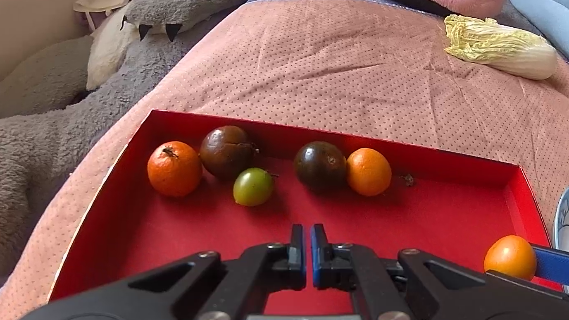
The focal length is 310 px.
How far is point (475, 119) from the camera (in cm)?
31.0
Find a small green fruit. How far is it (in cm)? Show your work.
Position in the image: (253, 187)
Endpoints: (232, 187), (273, 187)
Span in the image = 273 - 232 = 41 px
Real span ≈ 2.8 cm
Distance from the camera = focal length · real span / span in the image = 310 · 2.8 / 41 = 21.2 cm
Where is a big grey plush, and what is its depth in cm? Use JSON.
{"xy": [51, 134], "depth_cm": 48.9}
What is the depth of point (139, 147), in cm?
21.4
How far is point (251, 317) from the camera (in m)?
0.064
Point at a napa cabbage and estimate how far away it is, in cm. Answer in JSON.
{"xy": [502, 47], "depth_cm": 37.4}
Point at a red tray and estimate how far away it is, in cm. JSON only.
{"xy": [444, 216], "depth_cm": 22.7}
